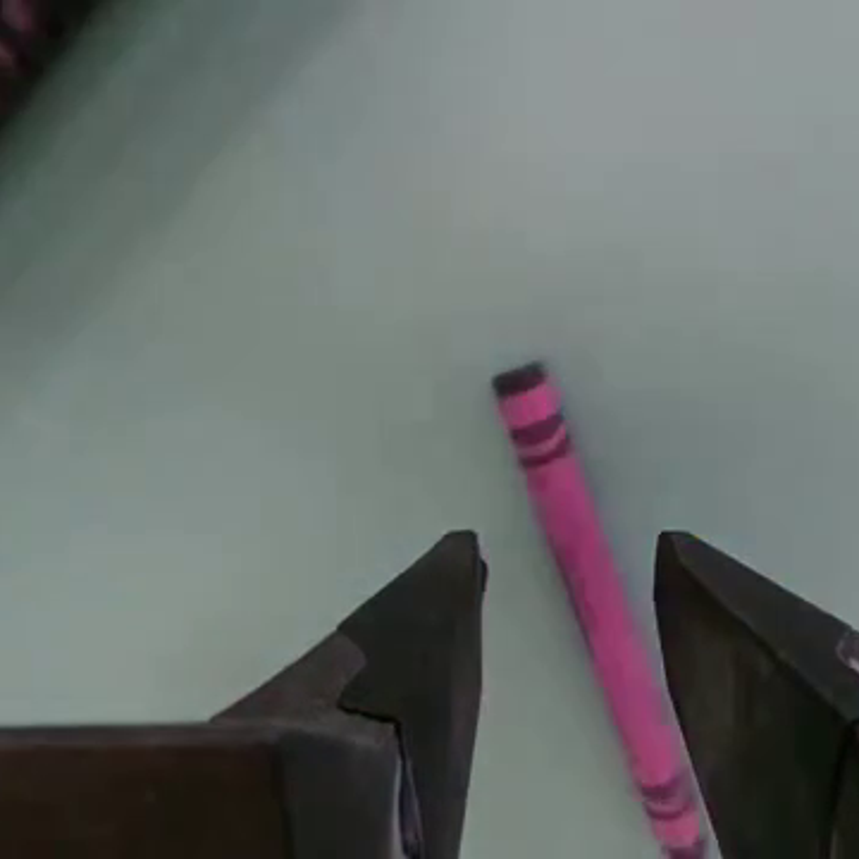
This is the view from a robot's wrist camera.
fingertips to the pink crayon at x=583, y=573 ... 0.7 cm
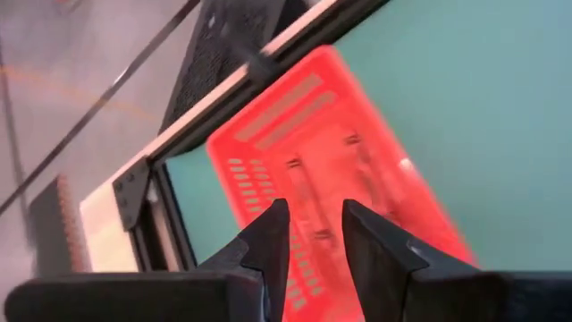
fingertips to the orange tray at x=335, y=170 ... 14.7 cm
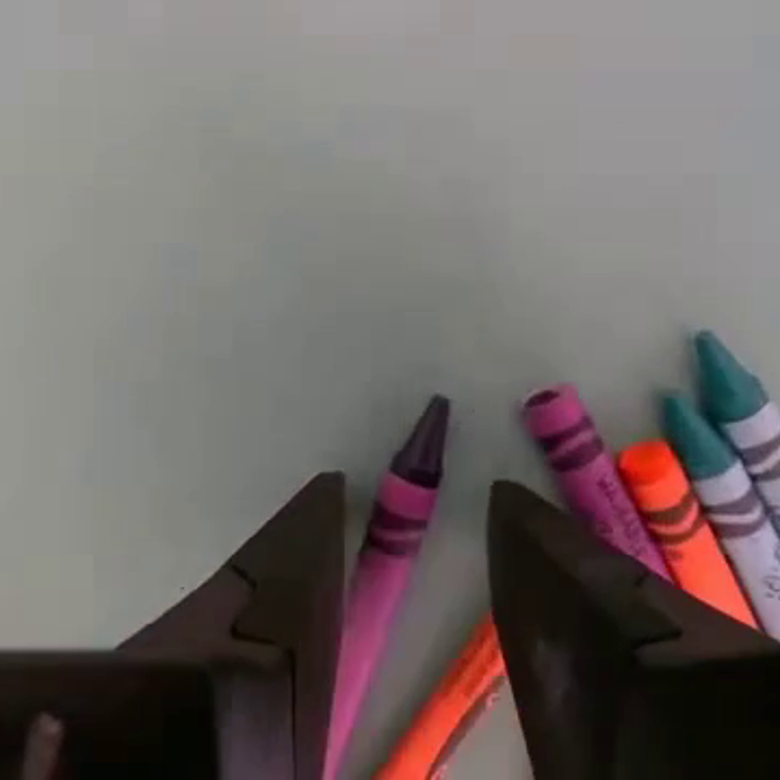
fingertips to the orange crayon at x=449, y=698 ... 3.1 cm
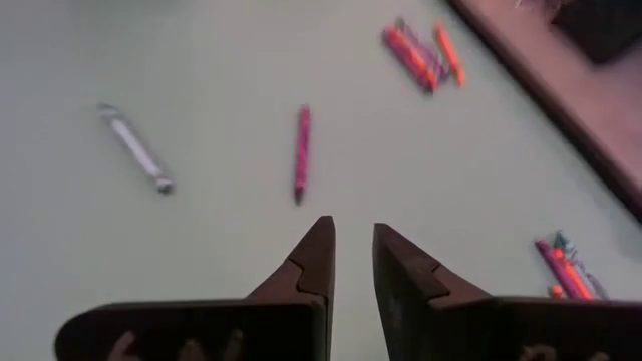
fingertips to the pink crayon at x=302, y=150 ... 15.5 cm
